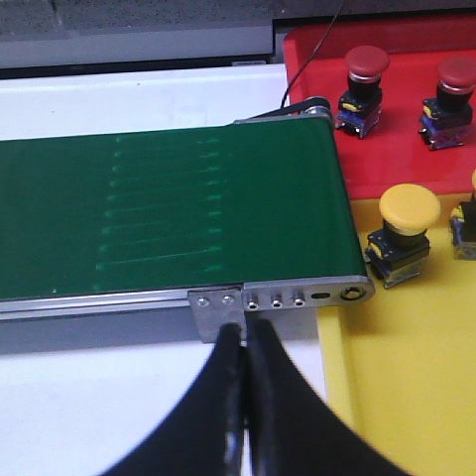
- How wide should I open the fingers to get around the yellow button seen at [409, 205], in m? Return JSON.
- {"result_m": 0.04}
